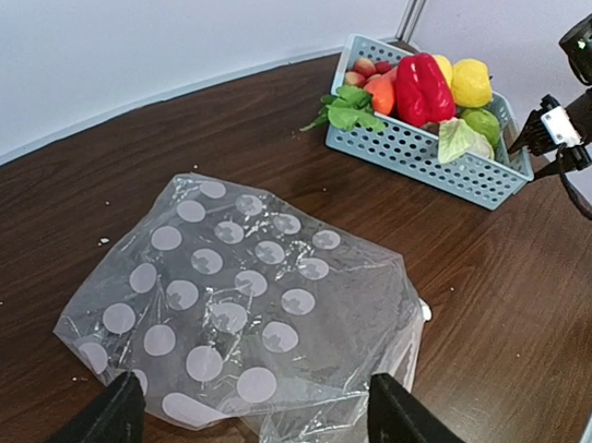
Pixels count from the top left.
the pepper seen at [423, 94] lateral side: Right.
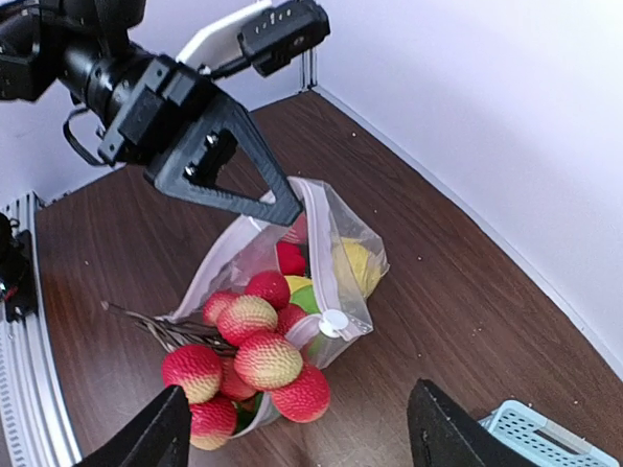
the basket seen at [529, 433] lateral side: Right.
